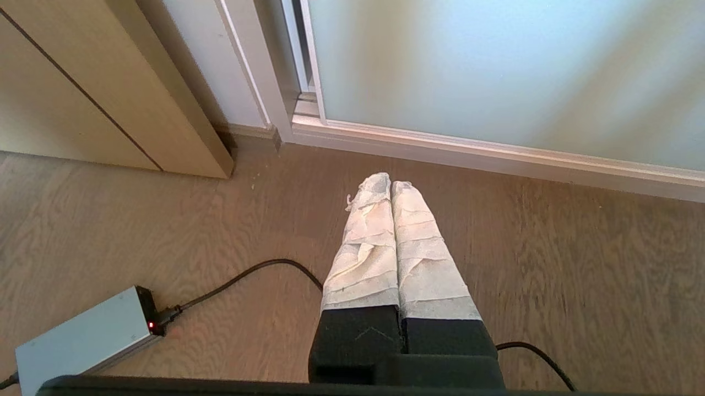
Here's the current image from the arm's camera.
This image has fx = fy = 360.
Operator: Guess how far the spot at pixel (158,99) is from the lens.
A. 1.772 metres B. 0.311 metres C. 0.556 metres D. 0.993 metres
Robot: C
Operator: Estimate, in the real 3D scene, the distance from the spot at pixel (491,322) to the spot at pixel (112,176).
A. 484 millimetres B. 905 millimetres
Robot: B
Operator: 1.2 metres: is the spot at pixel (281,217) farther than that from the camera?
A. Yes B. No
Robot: B
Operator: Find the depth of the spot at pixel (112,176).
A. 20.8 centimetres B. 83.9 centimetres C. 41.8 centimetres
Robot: B
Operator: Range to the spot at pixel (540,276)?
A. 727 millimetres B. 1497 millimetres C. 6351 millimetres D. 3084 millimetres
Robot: A
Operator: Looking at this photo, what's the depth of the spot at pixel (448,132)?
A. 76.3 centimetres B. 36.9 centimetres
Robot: A
